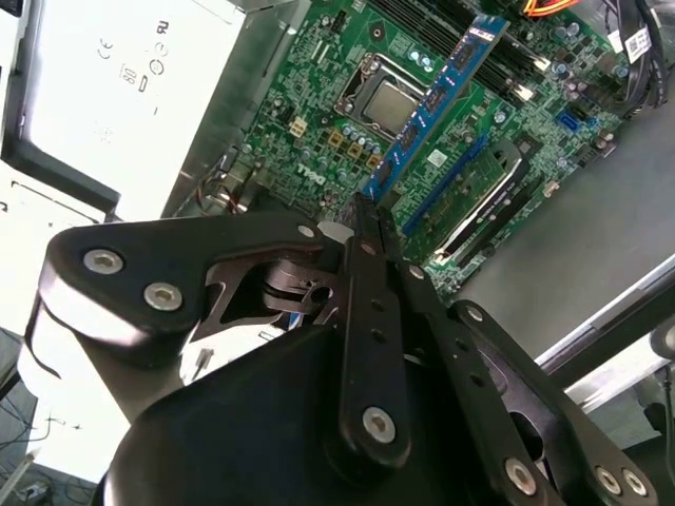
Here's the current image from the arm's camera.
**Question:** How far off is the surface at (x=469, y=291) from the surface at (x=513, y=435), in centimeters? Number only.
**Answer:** 33.4

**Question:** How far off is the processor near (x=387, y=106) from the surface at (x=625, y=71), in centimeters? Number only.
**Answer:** 16.7

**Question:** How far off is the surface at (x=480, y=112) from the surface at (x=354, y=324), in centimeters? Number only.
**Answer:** 28.6

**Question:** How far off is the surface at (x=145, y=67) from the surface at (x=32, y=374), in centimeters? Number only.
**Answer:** 15.0

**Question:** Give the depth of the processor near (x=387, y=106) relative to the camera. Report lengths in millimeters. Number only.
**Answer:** 320

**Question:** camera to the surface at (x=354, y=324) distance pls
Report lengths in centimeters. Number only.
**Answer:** 8.7

